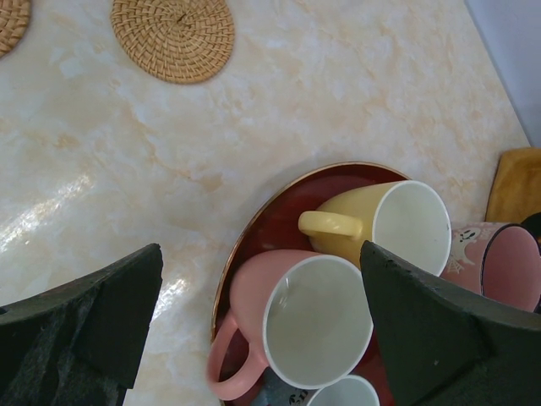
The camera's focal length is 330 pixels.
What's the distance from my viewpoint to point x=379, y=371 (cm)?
~35.4 centimetres
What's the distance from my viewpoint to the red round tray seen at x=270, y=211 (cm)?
~29.4 centimetres
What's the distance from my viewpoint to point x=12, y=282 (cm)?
~22.5 centimetres
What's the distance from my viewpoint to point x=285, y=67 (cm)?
~31.9 centimetres
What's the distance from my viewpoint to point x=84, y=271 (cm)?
~24.3 centimetres
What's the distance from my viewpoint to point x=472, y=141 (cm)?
~43.5 centimetres
